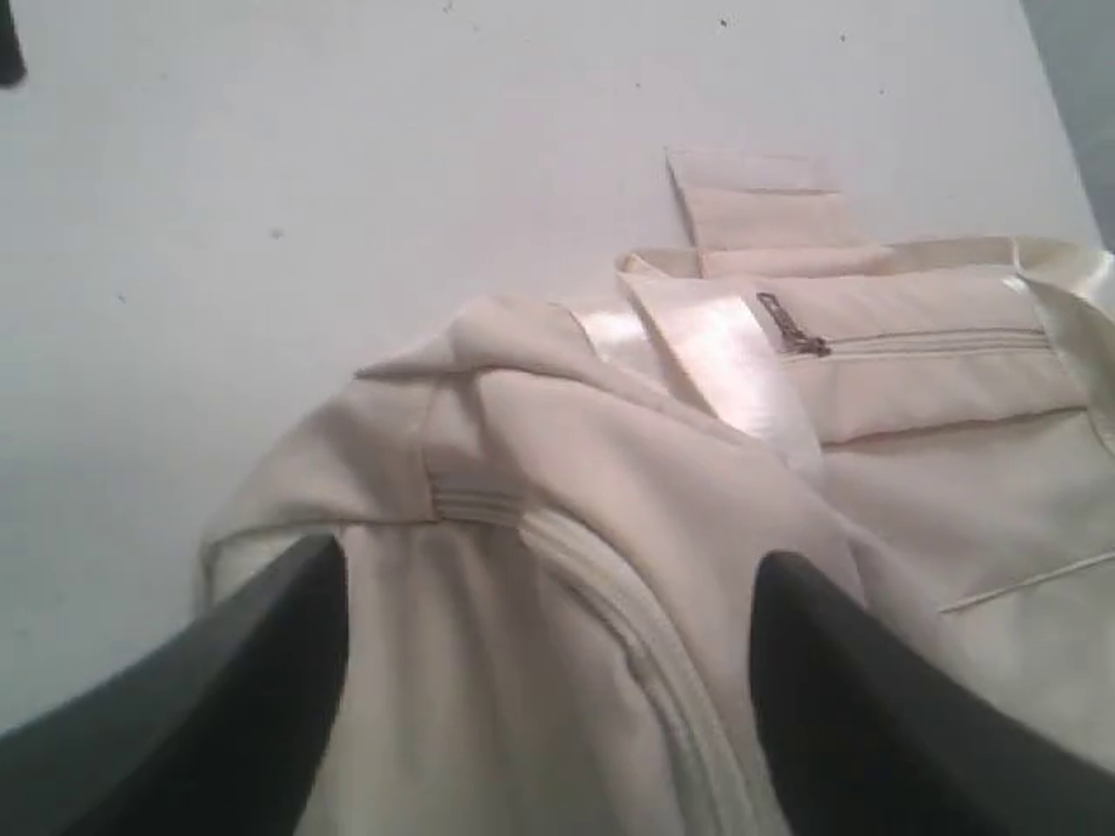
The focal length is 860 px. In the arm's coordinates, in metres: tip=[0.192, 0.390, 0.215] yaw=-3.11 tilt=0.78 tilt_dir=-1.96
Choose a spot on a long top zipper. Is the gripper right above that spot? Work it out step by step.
Long top zipper: at (626, 629)
Where the gripper would land: (316, 654)
Gap right in the image ≈ 0.030 m
Gap up in the image ≈ 0.000 m
Image right, in the arm's axes = (cos(yaw), sin(yaw)) = (cos(-3.11), sin(-3.11)) = (-1.000, -0.032)
Image up, in the arm's axes = (-sin(yaw), cos(yaw)) = (0.032, -1.000)
Move = gap right * image right + gap up * image up = 0.030 * (-1.000, -0.032) + 0.000 * (0.032, -1.000) = (-0.030, -0.001) m
New position = tip + move = (0.192, 0.390) + (-0.030, -0.001) = (0.162, 0.389) m
Length of the move = sqrt((-0.030)^2 + (-0.001)^2) = 0.030 m
Lined up (within 0.02 m)? 0.030 >= 0.02, so no
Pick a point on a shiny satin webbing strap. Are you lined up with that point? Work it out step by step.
Shiny satin webbing strap: at (715, 357)
Where the gripper would land: (316, 654)
Gap right in the image ≈ 0.094 m
Gap up in the image ≈ 0.086 m
Image right, in the arm's axes = (cos(yaw), sin(yaw)) = (cos(-3.11), sin(-3.11)) = (-1.000, -0.032)
Image up, in the arm's axes = (-sin(yaw), cos(yaw)) = (0.032, -1.000)
Move = gap right * image right + gap up * image up = 0.094 * (-1.000, -0.032) + 0.086 * (0.032, -1.000) = (-0.091, -0.089) m
New position = tip + move = (0.192, 0.390) + (-0.091, -0.089) = (0.101, 0.301) m
Length of the move = sqrt((-0.091)^2 + (-0.089)^2) = 0.127 m
Lined up (within 0.02 m)? 0.127 >= 0.02, so no
